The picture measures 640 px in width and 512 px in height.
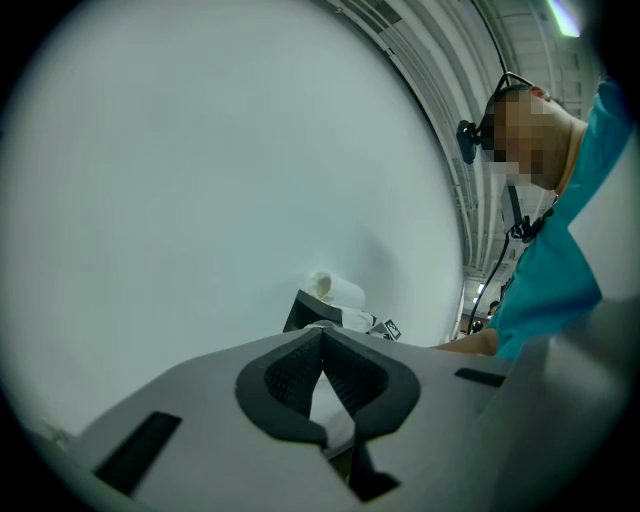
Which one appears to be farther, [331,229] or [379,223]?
[379,223]

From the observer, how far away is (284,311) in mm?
288

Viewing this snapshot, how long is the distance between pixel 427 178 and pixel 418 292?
68.3 cm

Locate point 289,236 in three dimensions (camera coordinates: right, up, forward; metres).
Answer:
(-0.060, 0.036, 0.284)

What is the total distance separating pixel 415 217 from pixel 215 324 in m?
0.808

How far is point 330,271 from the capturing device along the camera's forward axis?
35.1cm

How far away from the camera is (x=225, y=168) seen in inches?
8.06

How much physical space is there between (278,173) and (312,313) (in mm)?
269

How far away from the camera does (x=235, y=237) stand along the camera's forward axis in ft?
0.745

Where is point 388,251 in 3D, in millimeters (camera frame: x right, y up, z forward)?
(235, 12, 496)

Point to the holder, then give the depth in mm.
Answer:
(305, 309), 278 mm

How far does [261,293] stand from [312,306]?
0.313 ft

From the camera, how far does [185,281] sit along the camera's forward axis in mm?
184

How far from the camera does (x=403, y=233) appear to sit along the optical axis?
560 millimetres

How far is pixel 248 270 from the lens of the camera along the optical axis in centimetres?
24.4

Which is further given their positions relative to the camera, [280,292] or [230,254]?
[280,292]

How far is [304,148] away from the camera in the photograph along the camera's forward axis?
28.4 cm

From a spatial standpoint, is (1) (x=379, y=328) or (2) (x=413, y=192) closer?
(1) (x=379, y=328)
